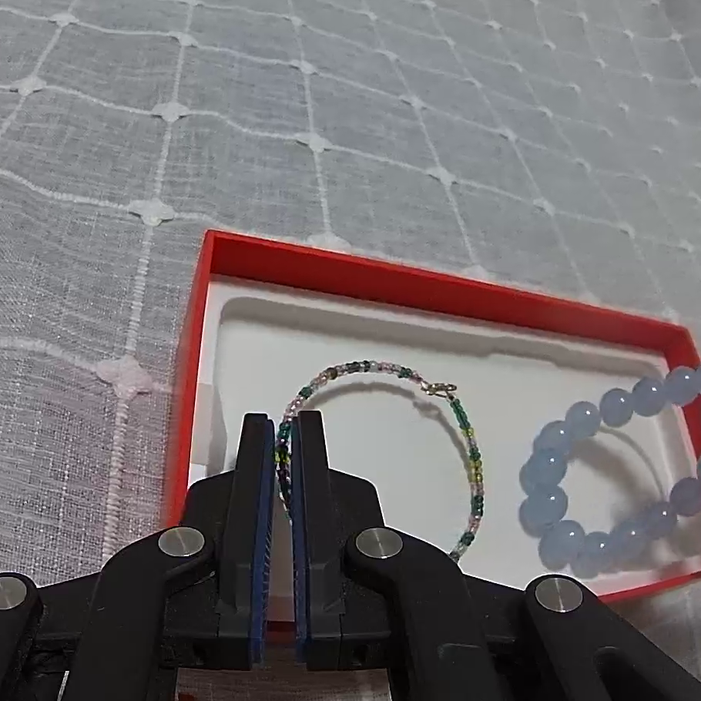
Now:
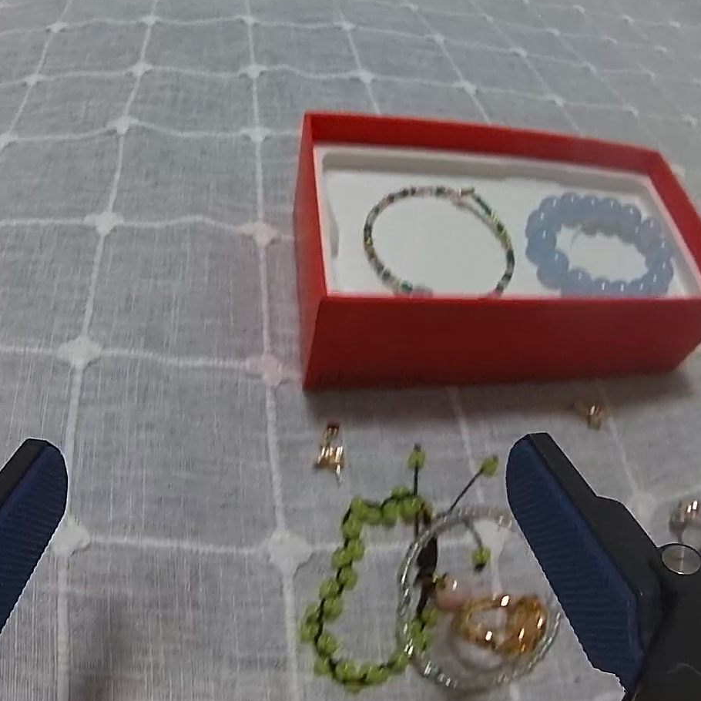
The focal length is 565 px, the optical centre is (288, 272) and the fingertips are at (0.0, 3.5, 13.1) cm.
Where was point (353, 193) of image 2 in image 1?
[261, 362]
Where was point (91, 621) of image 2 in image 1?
out of view
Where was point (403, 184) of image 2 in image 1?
[338, 354]
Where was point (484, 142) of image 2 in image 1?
[466, 301]
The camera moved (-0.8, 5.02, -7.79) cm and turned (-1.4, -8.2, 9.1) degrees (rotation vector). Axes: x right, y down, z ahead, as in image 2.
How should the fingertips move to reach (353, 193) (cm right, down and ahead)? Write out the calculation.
Match in image 1: (261, 362)
Lens distortion: small
Corrected for the turn = (261, 362) rotated by (1.4, 8.2, -9.1) degrees = (355, 345)
Parallax in y = 345 - 193 = 152 px
Pixels from centre = 345 - 272 = 73 px
Depth = (focal length · move down - pixels from centre · move ahead) / parallax = (565 · 5.02 - 73 · (-7.79)) / 152 = (2836.3 - (-568.67)) / 152 = 3404.97 / 152 = 22.4 cm
Right of the camera = (x - centre x) · depth / focal length = (353 - 288) · 22.4 / 565 = 2.6 cm
Down from the camera = (y - centre y) · depth / focal length = (193 - 272) · 22.4 / 565 = -3.1 cm
From the fingertips = (right, down, depth) - fingertips = (2.6, -3.1, 22.4) - (0.0, 3.5, 13.1) = (2.6, -6.6, 9.3) cm
Between the fingers? no
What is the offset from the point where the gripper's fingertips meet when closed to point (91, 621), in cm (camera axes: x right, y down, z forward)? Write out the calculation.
Match in image 1: out of view, so can't triangulate
Depth ≈ 13.9 cm
Right of the camera ≈ -6.0 cm
Down from the camera ≈ 10.5 cm
From the fingertips = (right, down, depth) - fingertips = (-6.0, 10.5, 13.9) - (0.0, 3.5, 13.1) = (-6.0, 7.0, 0.8) cm
Between the fingers? no
